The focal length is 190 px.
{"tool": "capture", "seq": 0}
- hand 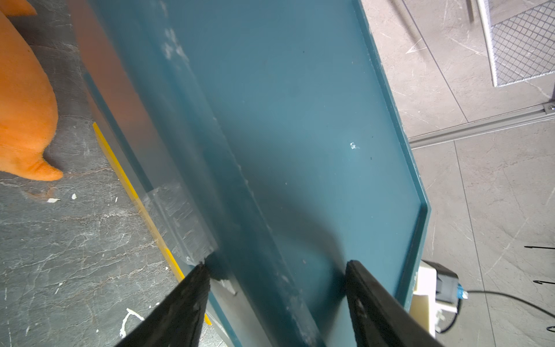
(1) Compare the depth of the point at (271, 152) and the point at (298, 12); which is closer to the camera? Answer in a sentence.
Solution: Checking the point at (271, 152) against the point at (298, 12), the one with less depth is the point at (271, 152).
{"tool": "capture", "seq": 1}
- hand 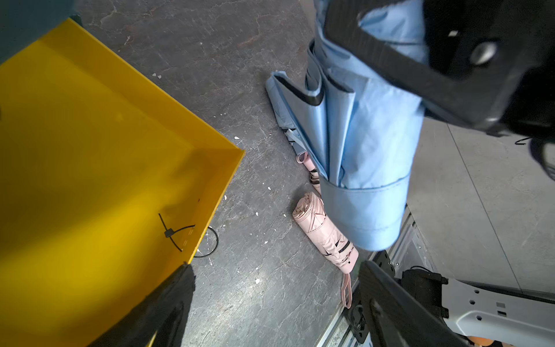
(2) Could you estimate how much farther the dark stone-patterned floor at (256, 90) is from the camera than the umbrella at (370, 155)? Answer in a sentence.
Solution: Seen from the camera, the dark stone-patterned floor at (256, 90) lies further off than the umbrella at (370, 155) by about 11.8 inches.
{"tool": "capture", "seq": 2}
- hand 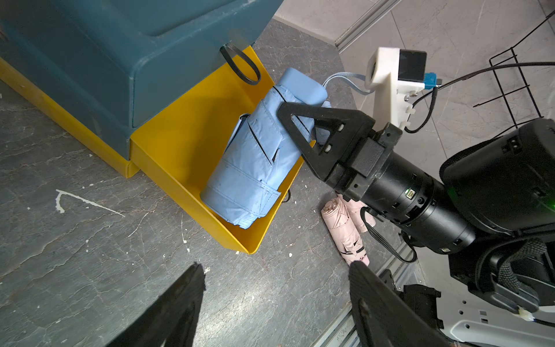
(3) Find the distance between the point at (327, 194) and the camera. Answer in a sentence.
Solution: The distance between the lens and the point at (327, 194) is 19.4 inches.
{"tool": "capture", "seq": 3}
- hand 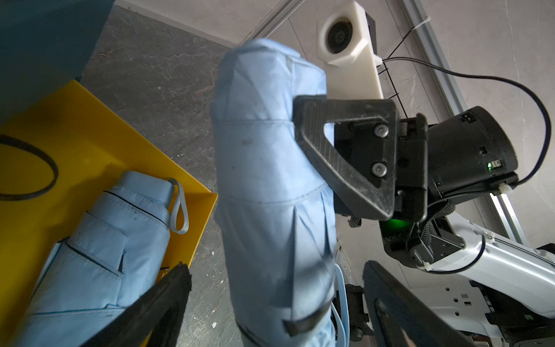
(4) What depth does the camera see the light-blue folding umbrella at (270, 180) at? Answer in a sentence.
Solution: From where the picture was taken, the light-blue folding umbrella at (270, 180) is about 2.8 inches away.
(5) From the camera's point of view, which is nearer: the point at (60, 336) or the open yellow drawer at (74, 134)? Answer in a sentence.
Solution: Of the point at (60, 336) and the open yellow drawer at (74, 134), the shallower in depth is the point at (60, 336).
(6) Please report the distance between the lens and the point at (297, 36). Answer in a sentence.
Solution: Relative to the camera, the point at (297, 36) sits at a depth of 26.2 inches.
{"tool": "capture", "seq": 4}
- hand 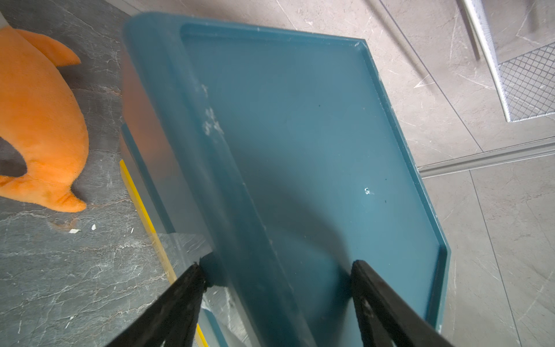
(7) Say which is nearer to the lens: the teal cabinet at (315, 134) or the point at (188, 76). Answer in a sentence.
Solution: In the depth comparison of the teal cabinet at (315, 134) and the point at (188, 76), the closer one is the point at (188, 76).
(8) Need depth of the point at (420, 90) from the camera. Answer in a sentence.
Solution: The z-distance from the camera to the point at (420, 90) is 16.0 inches.
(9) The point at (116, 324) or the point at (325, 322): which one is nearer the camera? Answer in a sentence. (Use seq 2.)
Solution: For the point at (116, 324) versus the point at (325, 322), closer to the camera is the point at (116, 324).
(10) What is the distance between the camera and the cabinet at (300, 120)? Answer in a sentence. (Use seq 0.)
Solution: Looking through the camera, the cabinet at (300, 120) is about 3.5 inches away.
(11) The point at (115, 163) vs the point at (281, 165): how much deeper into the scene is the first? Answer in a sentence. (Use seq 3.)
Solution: Depth-wise, the point at (115, 163) exceeds the point at (281, 165) by 5.6 inches.
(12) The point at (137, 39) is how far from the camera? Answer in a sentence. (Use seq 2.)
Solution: The point at (137, 39) has a depth from the camera of 3.5 inches.
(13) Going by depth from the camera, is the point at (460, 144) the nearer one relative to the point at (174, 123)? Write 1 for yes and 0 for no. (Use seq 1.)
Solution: 0
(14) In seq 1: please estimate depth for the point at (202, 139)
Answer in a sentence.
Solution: Relative to the camera, the point at (202, 139) sits at a depth of 8.6 inches.
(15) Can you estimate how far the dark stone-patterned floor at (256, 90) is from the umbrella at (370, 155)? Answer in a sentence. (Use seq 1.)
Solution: Between the umbrella at (370, 155) and the dark stone-patterned floor at (256, 90), the distance is 13.5 inches.
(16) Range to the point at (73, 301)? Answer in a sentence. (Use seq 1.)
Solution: The point at (73, 301) is at a depth of 6.2 inches.
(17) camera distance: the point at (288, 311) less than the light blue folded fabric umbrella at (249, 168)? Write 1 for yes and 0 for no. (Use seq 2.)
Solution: 0
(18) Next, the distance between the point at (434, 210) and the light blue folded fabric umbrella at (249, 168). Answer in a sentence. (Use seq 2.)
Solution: In the real scene, the point at (434, 210) and the light blue folded fabric umbrella at (249, 168) are separated by 6.5 inches, point to point.
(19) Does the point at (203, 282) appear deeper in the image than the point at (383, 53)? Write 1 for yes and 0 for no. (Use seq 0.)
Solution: 0
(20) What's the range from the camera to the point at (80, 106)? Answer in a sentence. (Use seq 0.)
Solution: The camera sees the point at (80, 106) at a depth of 8.2 inches.
